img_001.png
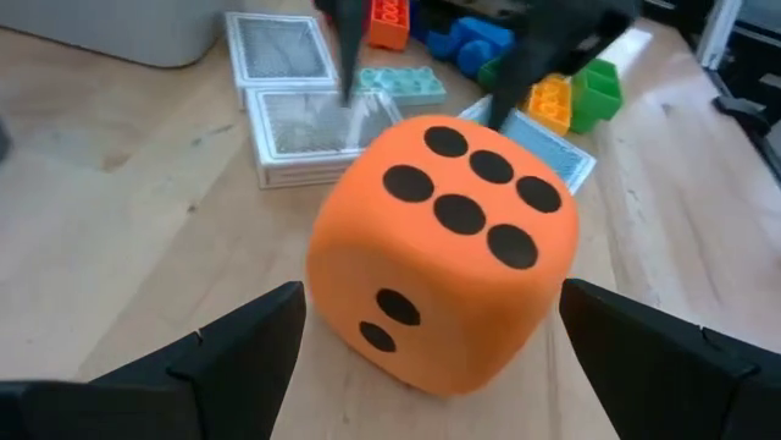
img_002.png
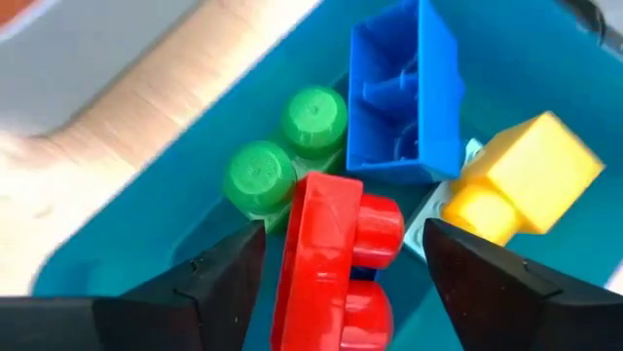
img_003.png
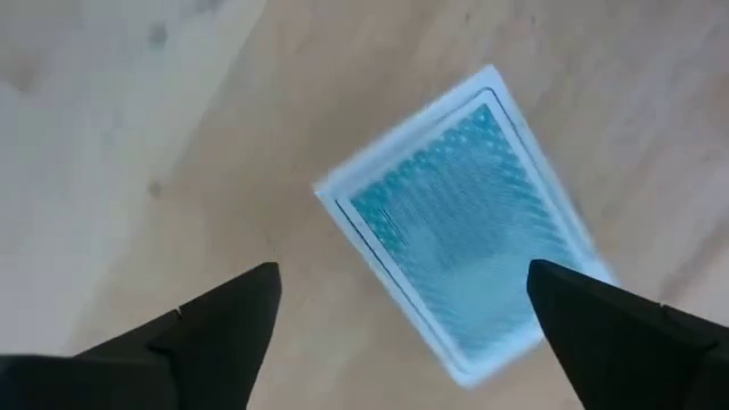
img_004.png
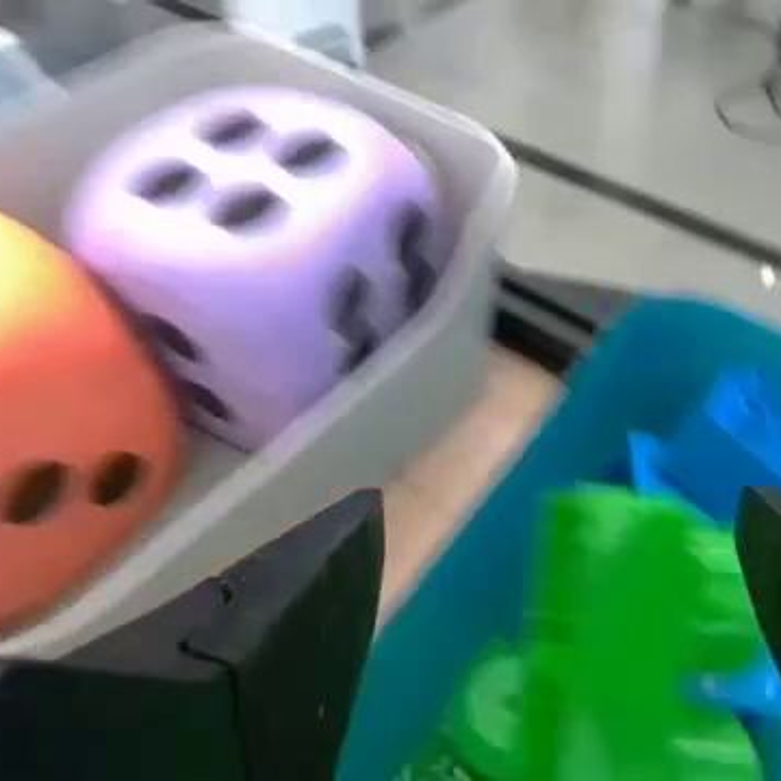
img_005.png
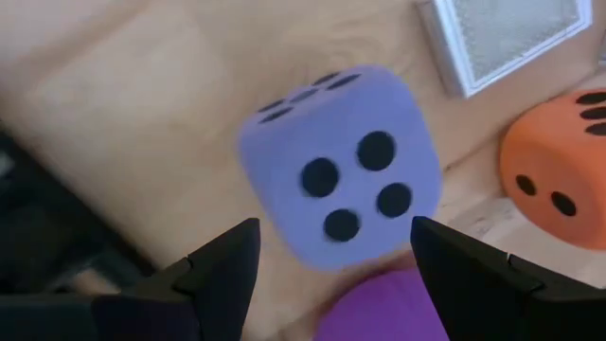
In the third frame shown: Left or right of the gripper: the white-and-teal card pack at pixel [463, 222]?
Right.
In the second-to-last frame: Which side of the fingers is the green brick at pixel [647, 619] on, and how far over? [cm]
1.9 centimetres right.
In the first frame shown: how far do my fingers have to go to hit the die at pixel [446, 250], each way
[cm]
0.4 centimetres right, 1.2 centimetres up, 0.2 centimetres forward.
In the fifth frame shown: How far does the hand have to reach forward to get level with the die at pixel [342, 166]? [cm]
1.8 centimetres.
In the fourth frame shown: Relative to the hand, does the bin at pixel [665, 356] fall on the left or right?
Right.
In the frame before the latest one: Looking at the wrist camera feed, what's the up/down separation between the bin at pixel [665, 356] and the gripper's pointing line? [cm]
0.2 centimetres up.
